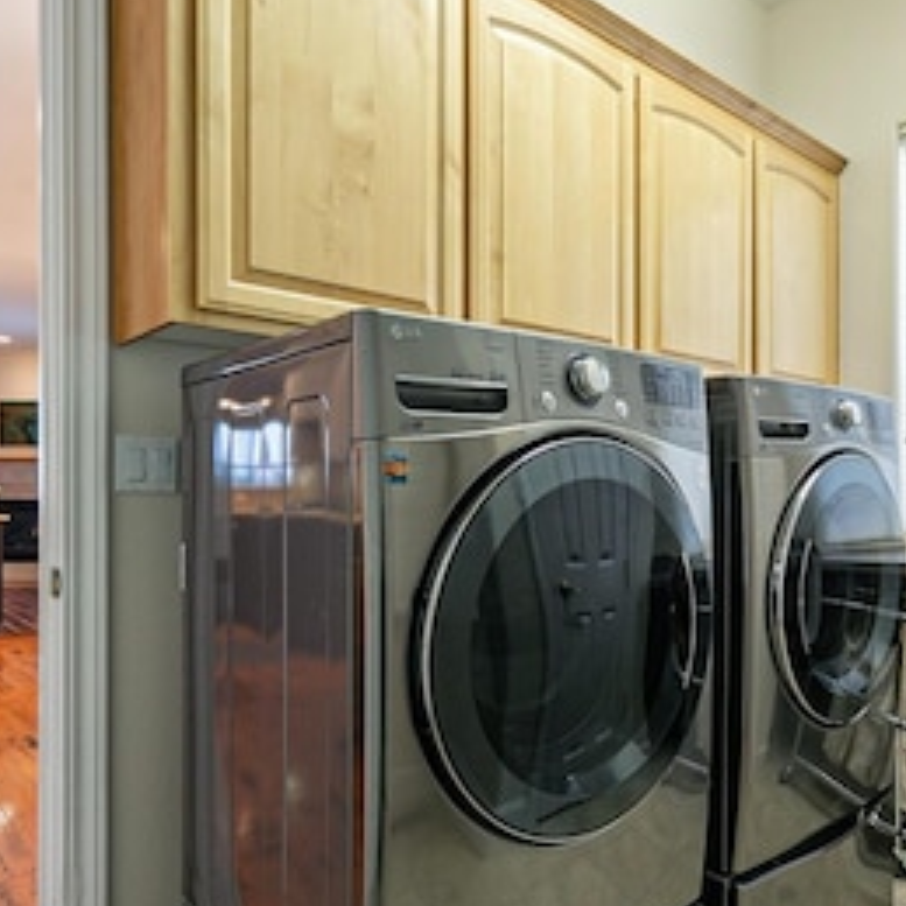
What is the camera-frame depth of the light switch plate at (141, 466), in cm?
160.3
